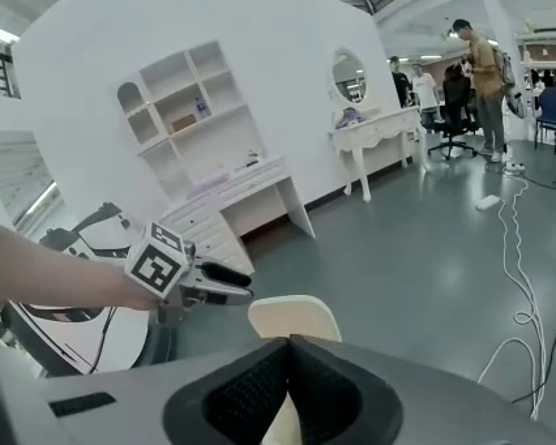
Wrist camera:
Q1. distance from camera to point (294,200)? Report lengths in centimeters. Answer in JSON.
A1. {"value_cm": 169.6}

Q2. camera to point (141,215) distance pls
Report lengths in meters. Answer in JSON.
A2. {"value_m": 1.761}

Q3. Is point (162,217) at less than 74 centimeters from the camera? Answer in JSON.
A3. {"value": false}

